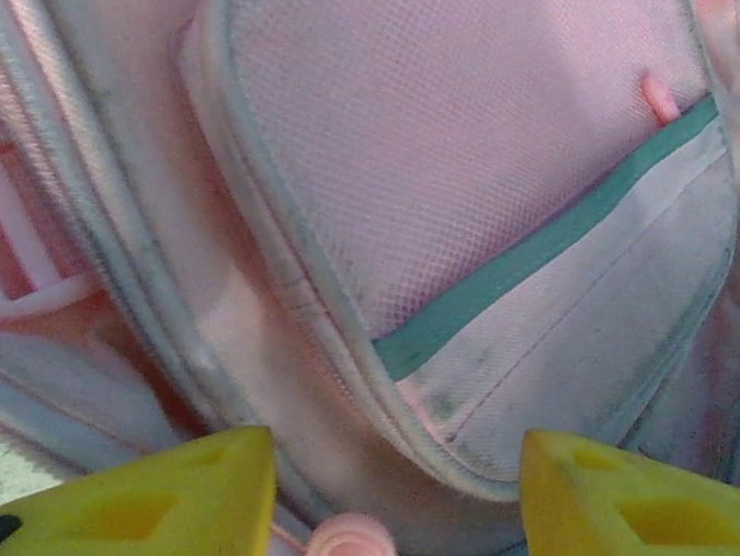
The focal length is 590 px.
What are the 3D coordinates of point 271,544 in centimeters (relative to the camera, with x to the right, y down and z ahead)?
(-1.6, 4.3, 9.8)

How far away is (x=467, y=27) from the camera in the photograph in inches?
5.84

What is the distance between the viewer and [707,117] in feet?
0.752

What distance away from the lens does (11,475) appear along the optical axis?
0.518 feet

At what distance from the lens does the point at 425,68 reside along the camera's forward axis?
0.138m

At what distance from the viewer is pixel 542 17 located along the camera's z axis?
0.170 m

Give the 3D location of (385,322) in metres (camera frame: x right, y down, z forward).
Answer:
(0.003, 0.009, 0.118)

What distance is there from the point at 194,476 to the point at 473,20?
12.9 cm

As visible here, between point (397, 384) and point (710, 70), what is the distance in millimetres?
224

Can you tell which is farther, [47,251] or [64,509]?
[47,251]

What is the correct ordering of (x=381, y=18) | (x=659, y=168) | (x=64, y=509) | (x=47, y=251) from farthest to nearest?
(x=659, y=168)
(x=381, y=18)
(x=47, y=251)
(x=64, y=509)

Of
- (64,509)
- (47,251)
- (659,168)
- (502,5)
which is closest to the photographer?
(64,509)

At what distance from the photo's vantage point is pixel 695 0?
243mm

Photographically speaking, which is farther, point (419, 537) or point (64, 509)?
point (419, 537)

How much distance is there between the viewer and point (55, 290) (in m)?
0.096

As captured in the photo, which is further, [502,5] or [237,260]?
[502,5]

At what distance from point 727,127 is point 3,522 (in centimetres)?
28.3

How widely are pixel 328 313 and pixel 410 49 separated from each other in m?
0.067

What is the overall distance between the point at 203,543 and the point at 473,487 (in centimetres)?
7.8

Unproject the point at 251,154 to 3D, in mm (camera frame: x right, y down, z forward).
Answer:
(-21, -22, 103)

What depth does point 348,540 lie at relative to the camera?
0.283 ft

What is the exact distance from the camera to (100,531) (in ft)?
0.233

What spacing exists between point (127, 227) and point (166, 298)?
0.043 feet
